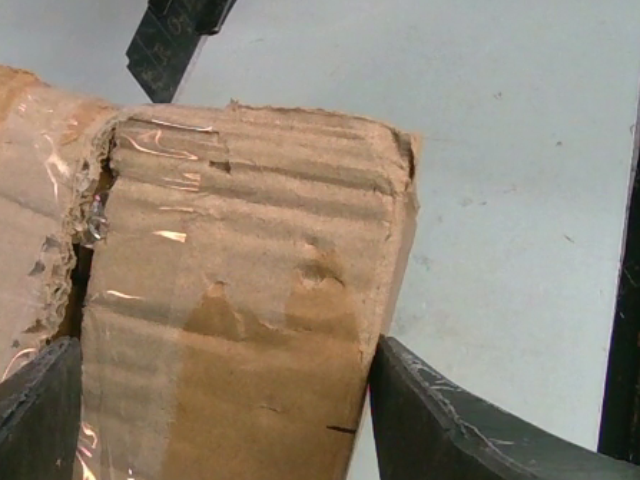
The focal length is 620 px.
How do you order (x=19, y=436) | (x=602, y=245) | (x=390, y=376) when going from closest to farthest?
1. (x=19, y=436)
2. (x=390, y=376)
3. (x=602, y=245)

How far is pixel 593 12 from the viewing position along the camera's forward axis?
1.235ft

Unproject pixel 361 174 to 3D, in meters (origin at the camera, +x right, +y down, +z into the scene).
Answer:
(0.008, -0.013, 0.126)

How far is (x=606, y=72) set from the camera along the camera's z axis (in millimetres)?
368

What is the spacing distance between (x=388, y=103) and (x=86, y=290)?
29.7 centimetres

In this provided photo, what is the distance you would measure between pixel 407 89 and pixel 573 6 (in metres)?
0.101

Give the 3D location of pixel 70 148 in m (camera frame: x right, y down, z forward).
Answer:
(-0.056, -0.021, 0.133)

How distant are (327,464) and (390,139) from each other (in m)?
0.067

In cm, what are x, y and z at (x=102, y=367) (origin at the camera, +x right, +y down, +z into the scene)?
(-4.8, 2.8, 13.0)

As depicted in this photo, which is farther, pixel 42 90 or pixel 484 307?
pixel 484 307

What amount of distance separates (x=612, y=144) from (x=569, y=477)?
32.6cm

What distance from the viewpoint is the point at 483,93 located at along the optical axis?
0.383 metres

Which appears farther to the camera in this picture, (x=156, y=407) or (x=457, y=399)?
(x=156, y=407)

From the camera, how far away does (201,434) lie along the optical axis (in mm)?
127

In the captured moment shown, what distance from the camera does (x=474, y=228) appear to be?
36.7 centimetres

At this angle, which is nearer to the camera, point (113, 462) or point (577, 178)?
point (113, 462)

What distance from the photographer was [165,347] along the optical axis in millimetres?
129

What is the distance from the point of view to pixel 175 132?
13.3 cm

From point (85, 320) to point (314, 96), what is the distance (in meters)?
0.306

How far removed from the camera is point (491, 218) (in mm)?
366

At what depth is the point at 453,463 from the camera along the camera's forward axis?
0.297ft

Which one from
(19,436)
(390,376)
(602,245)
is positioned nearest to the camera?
(19,436)

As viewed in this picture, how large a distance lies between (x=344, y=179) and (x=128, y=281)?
0.167 feet
